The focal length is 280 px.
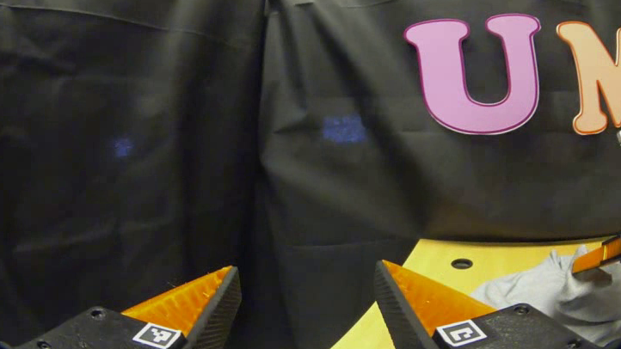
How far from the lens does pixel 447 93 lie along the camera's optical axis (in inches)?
22.59

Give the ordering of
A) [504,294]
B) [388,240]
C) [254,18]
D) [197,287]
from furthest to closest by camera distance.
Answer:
[388,240] > [254,18] > [504,294] > [197,287]

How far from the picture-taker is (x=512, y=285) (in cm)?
36.7

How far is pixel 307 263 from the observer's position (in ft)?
2.503

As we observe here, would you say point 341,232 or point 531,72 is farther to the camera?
point 341,232

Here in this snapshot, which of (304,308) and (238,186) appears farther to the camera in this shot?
(304,308)

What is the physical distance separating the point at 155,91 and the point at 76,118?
0.492 ft

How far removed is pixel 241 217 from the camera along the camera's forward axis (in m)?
0.633

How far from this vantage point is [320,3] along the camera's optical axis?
2.106 ft

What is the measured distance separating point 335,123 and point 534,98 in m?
0.517

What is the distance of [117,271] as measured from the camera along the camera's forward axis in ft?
1.109

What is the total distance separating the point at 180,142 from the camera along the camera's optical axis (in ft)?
1.465

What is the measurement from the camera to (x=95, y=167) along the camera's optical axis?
319 mm

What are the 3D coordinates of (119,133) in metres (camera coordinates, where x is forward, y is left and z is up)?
(0.351, 0.297, 0.064)

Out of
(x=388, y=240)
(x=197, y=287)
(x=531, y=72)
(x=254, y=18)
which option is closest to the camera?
(x=197, y=287)

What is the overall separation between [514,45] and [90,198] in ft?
2.966

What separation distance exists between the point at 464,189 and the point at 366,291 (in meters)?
0.437

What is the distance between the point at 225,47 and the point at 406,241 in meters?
0.728

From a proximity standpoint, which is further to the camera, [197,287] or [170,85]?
[170,85]

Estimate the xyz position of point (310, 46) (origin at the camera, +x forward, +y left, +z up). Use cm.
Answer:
(67.1, -0.3, 39.0)

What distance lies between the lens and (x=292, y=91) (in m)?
0.705

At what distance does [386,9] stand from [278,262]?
2.833 ft

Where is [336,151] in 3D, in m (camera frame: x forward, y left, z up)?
(0.714, -0.069, 0.067)
